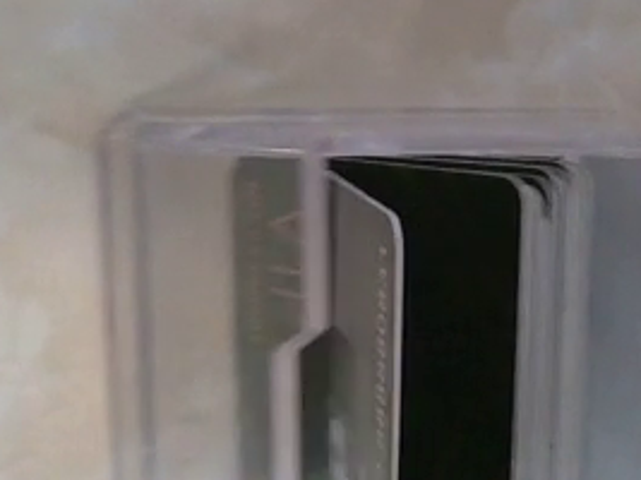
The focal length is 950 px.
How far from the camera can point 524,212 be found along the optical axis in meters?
0.11

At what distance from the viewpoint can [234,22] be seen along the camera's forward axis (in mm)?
153

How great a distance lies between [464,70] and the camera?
16.9 cm

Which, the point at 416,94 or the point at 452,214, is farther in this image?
the point at 416,94

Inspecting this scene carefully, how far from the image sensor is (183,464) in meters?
0.16

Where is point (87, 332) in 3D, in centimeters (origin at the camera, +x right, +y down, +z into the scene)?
(-3.7, 1.5, 15.2)

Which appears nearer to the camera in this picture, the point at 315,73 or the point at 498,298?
the point at 498,298

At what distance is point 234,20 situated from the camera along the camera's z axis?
15.3 centimetres

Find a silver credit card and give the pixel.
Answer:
(358, 358)

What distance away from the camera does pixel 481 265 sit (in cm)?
10.8

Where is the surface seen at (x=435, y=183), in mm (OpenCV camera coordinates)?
(14, -7, 110)

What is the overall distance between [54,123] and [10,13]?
1.7 cm

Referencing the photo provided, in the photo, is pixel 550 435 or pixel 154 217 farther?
pixel 154 217

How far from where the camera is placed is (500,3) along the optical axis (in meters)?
0.17

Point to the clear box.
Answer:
[183, 385]

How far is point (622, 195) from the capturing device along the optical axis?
0.367ft

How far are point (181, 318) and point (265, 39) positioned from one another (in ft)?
0.16

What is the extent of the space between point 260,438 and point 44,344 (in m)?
0.04

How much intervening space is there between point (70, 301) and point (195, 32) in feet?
0.15
